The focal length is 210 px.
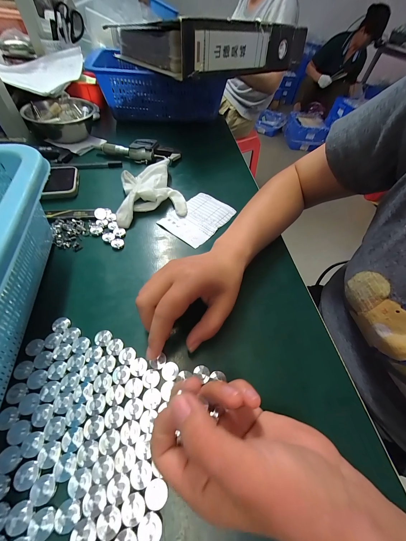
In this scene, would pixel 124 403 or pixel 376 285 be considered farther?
pixel 376 285

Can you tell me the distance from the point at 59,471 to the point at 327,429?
0.20 m

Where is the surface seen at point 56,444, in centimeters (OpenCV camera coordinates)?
(-11.1, 13.2, 15.7)

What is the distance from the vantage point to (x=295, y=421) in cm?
13.9

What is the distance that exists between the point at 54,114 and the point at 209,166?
0.32 meters

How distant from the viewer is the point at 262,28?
41.3 cm

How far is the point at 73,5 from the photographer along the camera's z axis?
0.51 m

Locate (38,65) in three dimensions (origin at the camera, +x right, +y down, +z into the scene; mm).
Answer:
(-417, -520, 524)

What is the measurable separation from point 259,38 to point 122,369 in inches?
24.81

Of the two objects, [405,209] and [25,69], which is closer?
[405,209]

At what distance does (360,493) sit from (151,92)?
637mm

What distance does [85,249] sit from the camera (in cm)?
26.9

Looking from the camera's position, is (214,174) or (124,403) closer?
(124,403)

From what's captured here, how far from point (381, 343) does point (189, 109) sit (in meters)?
0.57

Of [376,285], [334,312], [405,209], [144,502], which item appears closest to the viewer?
[144,502]

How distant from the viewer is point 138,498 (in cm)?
14.2

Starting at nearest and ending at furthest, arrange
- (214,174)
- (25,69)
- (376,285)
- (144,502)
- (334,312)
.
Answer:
(144,502) < (376,285) < (334,312) < (214,174) < (25,69)

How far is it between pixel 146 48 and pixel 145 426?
0.64m

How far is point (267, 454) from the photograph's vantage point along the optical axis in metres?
0.10

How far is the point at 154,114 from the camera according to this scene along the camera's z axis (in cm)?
49.1

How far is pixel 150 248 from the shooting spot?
0.905 feet

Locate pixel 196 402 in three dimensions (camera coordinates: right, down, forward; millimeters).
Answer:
(-3, 73, 113)

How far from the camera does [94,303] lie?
8.91 inches
